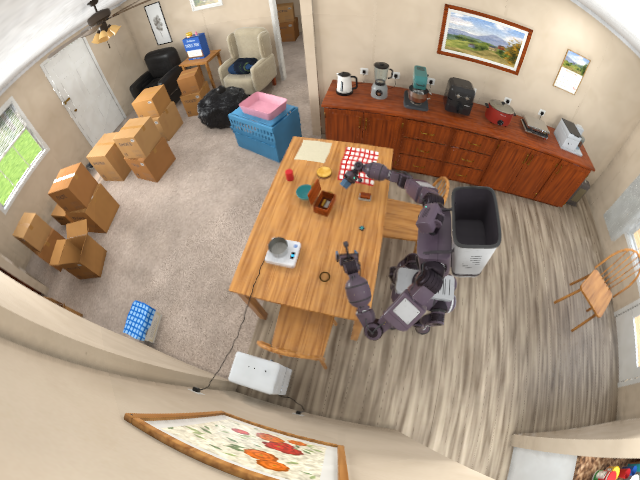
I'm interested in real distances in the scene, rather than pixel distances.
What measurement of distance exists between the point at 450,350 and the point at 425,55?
279.2 centimetres

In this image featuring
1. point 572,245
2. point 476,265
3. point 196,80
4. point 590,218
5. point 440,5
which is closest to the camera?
point 476,265

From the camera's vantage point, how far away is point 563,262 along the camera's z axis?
96.73 inches

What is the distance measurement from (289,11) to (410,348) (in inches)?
263.02

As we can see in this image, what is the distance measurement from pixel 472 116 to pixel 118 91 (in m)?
5.878

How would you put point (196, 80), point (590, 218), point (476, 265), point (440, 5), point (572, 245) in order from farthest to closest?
point (196, 80)
point (590, 218)
point (572, 245)
point (440, 5)
point (476, 265)

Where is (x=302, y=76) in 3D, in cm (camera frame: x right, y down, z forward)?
(-30.9, -288.7, 450.5)

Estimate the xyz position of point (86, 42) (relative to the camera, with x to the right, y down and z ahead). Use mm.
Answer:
(-3970, -3358, 2882)

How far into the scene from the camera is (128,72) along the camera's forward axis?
410.6 centimetres

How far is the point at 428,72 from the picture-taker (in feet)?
8.129

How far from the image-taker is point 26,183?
8.745 ft

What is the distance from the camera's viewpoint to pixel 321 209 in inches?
77.02

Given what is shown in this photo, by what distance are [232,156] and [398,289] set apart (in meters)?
2.724

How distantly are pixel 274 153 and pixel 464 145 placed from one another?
2.123m

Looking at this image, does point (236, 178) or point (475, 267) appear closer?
point (475, 267)

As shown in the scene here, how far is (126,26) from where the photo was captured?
354.6 centimetres

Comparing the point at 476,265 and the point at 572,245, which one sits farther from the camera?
the point at 572,245

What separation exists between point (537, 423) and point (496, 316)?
1155 millimetres

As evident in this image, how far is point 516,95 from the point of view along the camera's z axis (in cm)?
231.0

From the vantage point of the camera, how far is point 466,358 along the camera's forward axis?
210.7 cm

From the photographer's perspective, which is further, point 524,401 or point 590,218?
point 590,218

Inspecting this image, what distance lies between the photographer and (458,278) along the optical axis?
248.9 cm

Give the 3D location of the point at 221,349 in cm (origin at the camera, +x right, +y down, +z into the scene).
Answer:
(-85.9, 95.5, 228.2)
